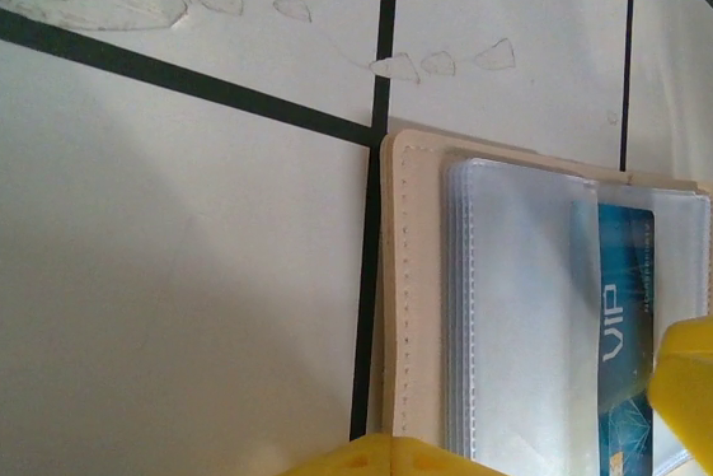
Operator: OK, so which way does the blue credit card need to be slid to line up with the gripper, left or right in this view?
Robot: left
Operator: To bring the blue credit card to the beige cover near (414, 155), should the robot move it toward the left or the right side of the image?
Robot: left
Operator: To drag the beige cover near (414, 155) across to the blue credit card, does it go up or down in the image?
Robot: down
